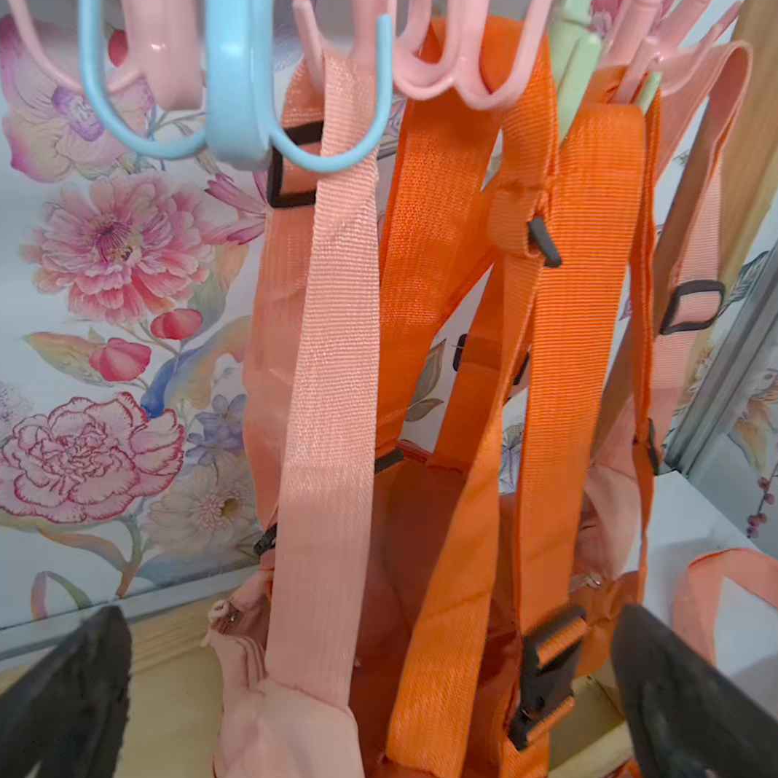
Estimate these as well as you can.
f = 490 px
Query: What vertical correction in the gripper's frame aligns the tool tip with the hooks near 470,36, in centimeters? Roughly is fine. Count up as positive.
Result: 10
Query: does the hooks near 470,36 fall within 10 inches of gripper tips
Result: Yes
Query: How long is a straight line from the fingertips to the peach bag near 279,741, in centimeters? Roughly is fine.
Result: 16
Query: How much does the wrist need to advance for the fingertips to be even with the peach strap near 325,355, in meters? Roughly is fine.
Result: 0.08
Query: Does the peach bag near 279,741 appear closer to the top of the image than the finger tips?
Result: No
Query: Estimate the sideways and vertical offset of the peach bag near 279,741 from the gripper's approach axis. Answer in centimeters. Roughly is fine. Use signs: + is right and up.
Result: (-4, -14)
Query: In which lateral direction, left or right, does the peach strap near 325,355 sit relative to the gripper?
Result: left
